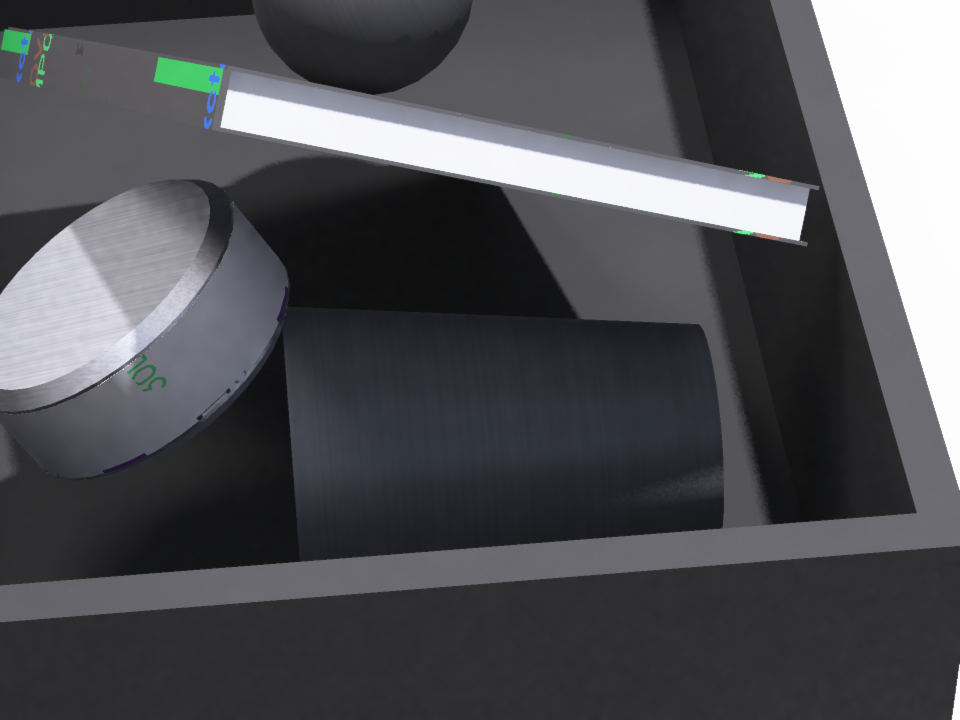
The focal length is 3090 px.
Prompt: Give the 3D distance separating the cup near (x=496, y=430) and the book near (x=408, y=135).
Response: 96 mm.

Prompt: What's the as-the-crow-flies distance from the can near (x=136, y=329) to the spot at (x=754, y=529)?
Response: 172 mm.

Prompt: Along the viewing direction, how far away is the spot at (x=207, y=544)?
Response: 877 mm.

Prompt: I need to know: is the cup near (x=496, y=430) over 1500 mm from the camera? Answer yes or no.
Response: No.

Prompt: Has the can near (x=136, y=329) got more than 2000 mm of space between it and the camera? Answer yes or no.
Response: No.

